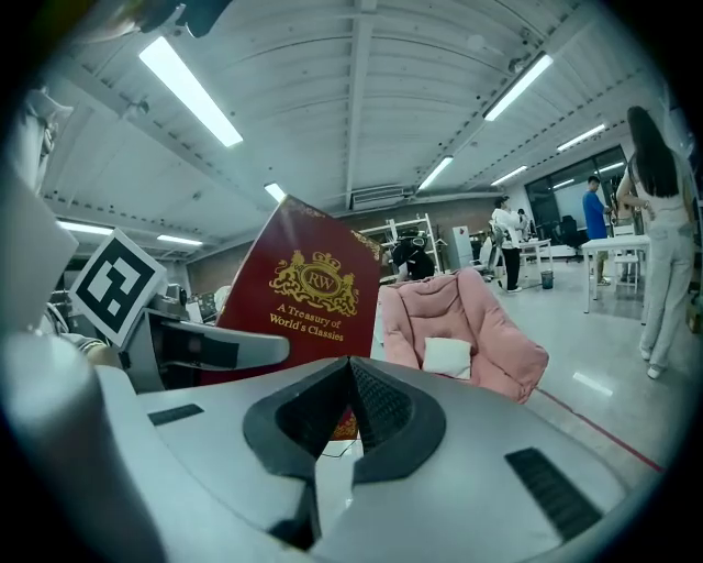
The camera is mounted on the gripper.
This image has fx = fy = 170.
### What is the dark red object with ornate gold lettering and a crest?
A book

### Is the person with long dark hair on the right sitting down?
No, that person is standing.

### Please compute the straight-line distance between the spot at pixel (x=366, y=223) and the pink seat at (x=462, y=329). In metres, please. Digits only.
3.99

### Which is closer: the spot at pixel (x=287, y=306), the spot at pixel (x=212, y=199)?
spot at pixel (x=287, y=306)

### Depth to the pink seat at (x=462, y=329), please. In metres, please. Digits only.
0.80

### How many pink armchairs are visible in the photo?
One

